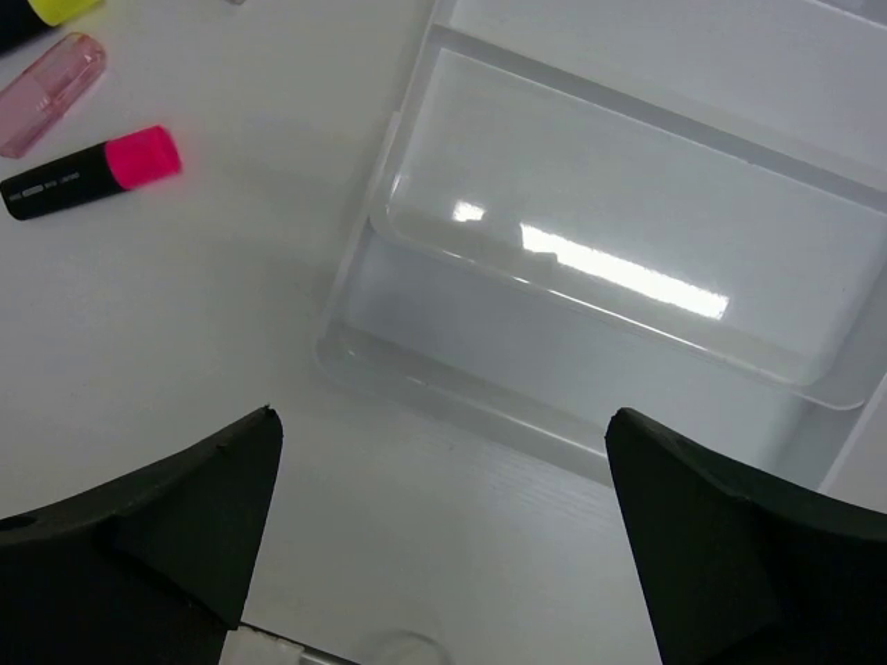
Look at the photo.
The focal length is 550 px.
**Is the pink-ended marker at column 121, row 165 located at the right of the gripper, in this picture?
a) Yes
b) No**
b

**Where along the depth axis is the pink-ended marker at column 121, row 165, counting from the camera?
a) 293 millimetres
b) 135 millimetres
c) 62 millimetres**
a

